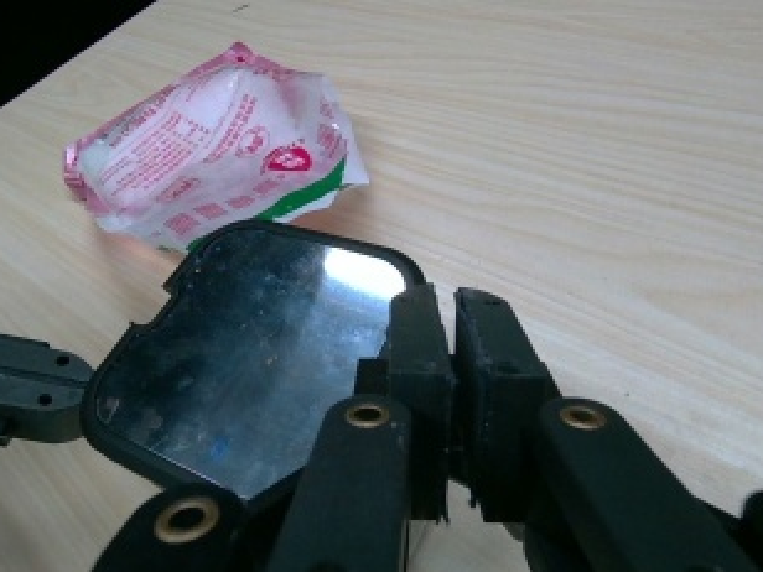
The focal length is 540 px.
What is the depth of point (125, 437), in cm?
12.3
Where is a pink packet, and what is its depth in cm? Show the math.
Pixel: (234, 149)
Edges: (104, 228), (335, 93)
Span in pixels = √((335 − 104)² + (228 − 93)²) = 268 px
Actual span ≈ 13.0 cm
Depth = focal length × actual span / span in pixels = 540 × 13.0 / 268 = 26.2 cm
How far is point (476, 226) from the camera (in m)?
0.256
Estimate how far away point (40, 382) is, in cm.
13.3
